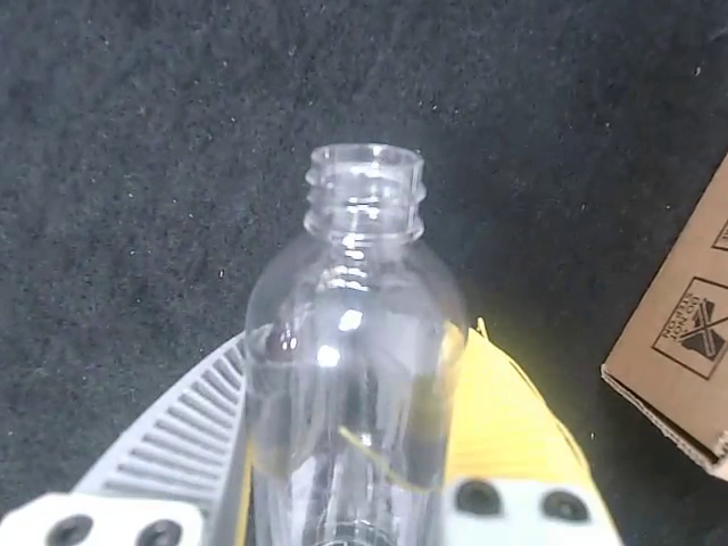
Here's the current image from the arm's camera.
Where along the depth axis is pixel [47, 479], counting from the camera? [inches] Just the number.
6.6

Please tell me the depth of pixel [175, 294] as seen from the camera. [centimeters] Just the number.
15.7

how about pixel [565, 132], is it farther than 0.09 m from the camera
yes

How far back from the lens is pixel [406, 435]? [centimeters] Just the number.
9.4

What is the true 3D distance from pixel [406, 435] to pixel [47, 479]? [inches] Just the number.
5.3

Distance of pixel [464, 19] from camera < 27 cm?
yes

